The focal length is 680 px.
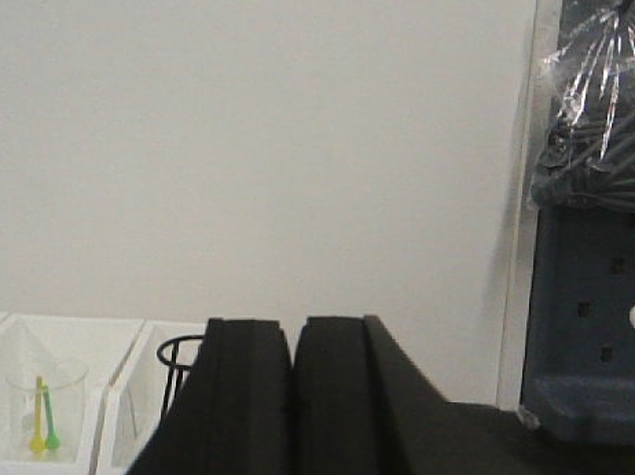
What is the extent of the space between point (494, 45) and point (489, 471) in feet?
2.654

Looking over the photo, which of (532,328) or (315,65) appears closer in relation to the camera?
(315,65)

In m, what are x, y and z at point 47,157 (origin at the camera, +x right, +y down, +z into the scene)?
(-0.332, -0.099, 0.816)

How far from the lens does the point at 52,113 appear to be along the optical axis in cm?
80.4

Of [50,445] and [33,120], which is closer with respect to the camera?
[50,445]

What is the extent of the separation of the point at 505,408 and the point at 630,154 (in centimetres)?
35.9

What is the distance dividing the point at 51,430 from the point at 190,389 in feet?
2.207

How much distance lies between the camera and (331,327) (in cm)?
11.2

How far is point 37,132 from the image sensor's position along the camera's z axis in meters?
0.809

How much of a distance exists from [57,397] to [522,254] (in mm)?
564

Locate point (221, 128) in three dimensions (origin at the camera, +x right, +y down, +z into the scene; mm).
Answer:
(-117, -135, 820)

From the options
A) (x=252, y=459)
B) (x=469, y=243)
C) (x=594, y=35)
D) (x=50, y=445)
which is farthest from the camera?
(x=469, y=243)

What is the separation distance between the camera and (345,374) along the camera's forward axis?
102mm

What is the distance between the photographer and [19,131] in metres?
0.807

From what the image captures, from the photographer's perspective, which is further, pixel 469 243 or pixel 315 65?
pixel 469 243

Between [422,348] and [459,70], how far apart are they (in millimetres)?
358

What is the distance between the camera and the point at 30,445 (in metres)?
0.700

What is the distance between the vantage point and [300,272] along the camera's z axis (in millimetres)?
866

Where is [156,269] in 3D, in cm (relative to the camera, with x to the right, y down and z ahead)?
(-20.5, 4.1, 85.5)

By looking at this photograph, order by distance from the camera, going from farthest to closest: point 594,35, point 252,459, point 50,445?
point 594,35 > point 50,445 > point 252,459

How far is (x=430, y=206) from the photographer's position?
2.809ft

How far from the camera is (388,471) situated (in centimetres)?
8.2

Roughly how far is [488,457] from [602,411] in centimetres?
81.5
